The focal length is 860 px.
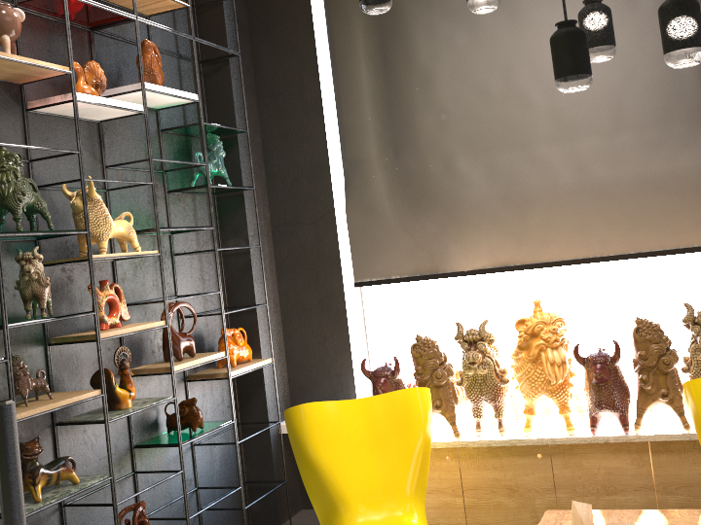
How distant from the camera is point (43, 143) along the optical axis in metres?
3.80

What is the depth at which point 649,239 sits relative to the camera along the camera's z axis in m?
4.50

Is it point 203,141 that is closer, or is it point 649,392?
point 649,392

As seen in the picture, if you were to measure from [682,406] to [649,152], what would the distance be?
4.45ft

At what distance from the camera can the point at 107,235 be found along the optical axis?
3779 millimetres

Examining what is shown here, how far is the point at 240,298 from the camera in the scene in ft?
16.7

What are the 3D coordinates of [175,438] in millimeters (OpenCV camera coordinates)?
(-834, 841, 4216)

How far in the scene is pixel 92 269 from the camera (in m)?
3.61

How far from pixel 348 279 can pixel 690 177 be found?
6.68 ft

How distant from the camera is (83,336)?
3.66 meters

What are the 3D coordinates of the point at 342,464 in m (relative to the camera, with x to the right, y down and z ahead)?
(-0.03, 0.85, 3.70)

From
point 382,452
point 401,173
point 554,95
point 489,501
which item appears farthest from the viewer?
point 401,173

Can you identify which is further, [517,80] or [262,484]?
[262,484]

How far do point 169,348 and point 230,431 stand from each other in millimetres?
1106

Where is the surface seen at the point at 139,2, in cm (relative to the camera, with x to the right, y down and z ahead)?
(-108, -134, 437)

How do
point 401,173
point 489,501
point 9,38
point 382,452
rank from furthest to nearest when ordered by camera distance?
point 401,173, point 489,501, point 382,452, point 9,38

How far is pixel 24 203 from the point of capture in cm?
336

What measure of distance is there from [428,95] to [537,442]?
6.58ft

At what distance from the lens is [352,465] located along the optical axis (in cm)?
371

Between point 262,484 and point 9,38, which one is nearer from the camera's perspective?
point 9,38

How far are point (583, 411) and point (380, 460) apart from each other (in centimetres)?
124

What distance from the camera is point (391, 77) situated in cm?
496

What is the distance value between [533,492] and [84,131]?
2737 millimetres
